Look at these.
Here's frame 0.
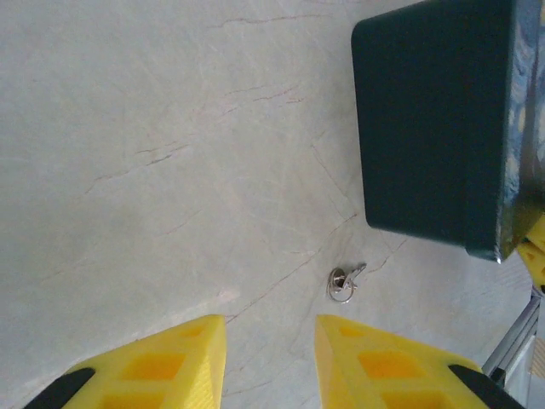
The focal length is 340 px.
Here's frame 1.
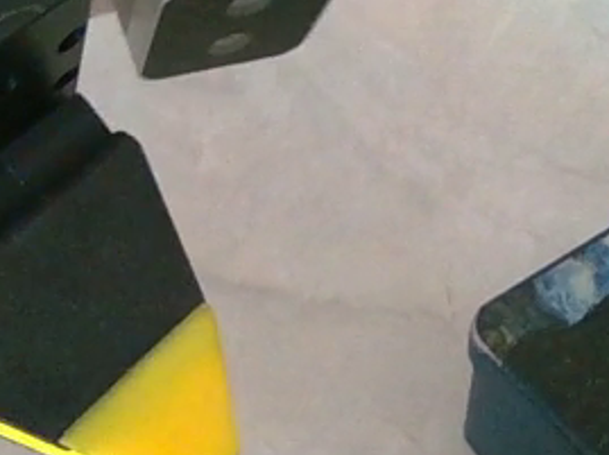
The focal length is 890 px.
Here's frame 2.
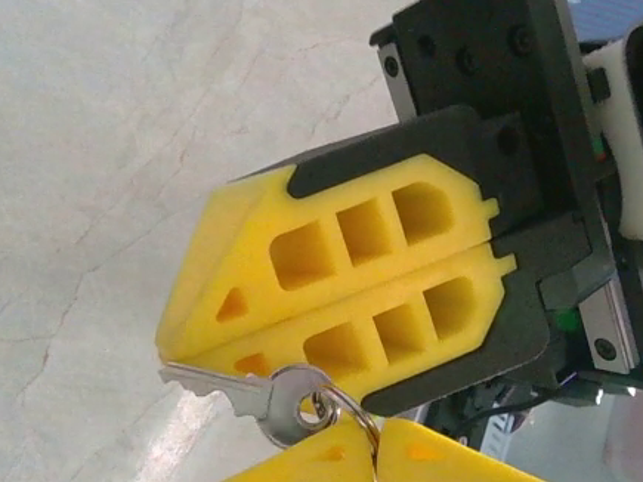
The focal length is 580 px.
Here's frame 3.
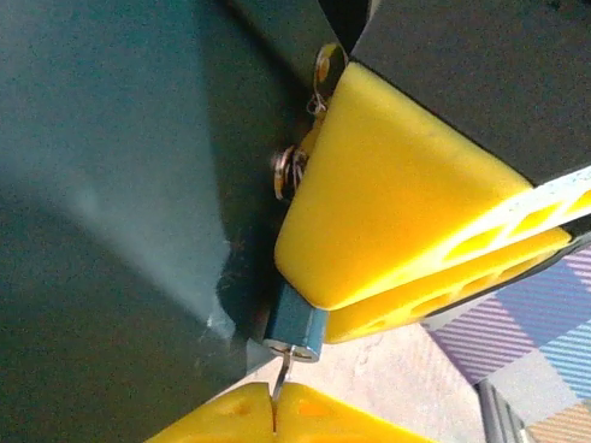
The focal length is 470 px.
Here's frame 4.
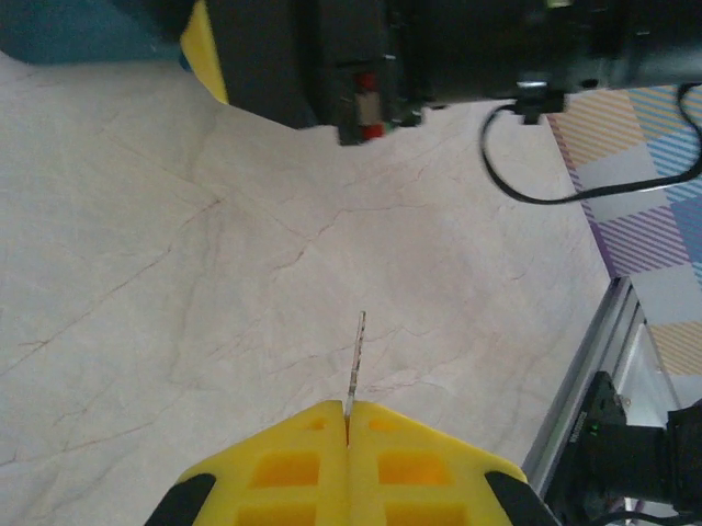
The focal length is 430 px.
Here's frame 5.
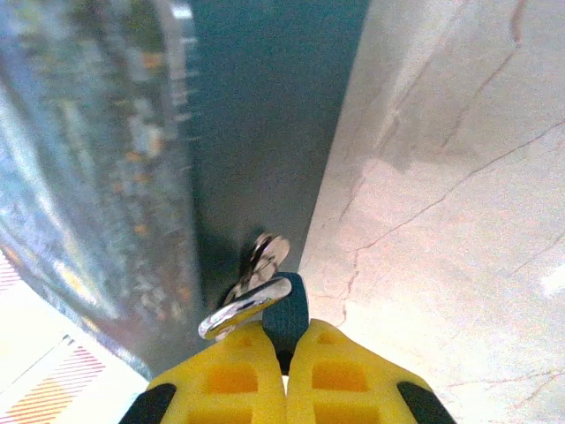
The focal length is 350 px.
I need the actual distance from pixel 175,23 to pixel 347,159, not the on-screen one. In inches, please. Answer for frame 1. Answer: Around 11.8 inches
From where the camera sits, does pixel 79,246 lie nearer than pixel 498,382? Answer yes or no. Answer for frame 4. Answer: Yes
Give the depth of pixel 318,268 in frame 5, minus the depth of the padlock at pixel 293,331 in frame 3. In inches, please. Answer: 3.2 inches
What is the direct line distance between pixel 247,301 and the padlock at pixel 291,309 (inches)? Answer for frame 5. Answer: Around 0.4 inches
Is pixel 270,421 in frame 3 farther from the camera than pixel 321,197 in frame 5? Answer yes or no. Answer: No
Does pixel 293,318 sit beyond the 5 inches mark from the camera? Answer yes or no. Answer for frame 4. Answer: Yes
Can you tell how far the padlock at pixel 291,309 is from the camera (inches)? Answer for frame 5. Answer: Around 3.4 inches
